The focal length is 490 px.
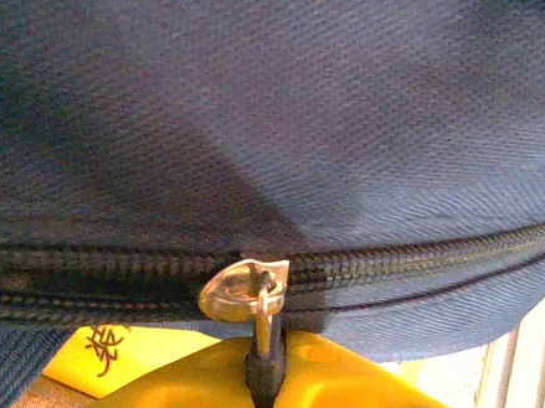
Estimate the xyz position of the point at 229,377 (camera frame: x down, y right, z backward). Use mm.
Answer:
(27, -7, -75)

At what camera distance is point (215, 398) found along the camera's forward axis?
2.73 inches

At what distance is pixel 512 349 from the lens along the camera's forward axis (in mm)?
303

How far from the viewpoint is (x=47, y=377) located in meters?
0.192

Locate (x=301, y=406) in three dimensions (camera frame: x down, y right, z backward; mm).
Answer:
(28, 4, -67)

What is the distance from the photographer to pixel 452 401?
28.0 cm

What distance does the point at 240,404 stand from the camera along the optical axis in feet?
0.222

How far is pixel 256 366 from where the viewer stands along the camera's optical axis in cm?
7.7

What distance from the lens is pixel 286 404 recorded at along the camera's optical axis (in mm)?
67

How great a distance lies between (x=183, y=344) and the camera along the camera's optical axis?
21.5 cm

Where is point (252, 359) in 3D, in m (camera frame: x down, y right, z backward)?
(0.025, -0.003, -0.078)

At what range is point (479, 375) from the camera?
0.294 m

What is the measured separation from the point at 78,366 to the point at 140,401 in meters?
0.144
